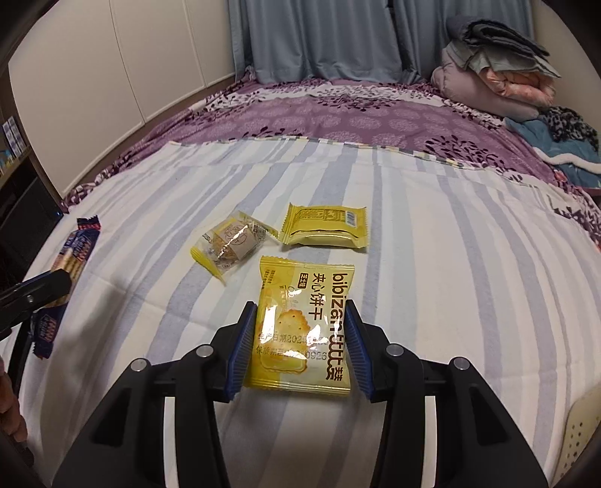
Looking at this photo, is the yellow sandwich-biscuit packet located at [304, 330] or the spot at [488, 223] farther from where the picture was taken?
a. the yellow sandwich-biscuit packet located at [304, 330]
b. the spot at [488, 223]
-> b. the spot at [488, 223]
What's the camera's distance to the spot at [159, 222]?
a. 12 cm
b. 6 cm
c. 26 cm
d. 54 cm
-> c. 26 cm
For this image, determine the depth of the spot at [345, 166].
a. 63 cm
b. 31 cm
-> b. 31 cm
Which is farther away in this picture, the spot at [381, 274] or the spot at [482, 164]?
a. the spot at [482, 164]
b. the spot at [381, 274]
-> a. the spot at [482, 164]
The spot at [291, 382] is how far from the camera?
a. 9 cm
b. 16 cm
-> a. 9 cm
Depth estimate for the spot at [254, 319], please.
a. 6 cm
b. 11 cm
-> b. 11 cm
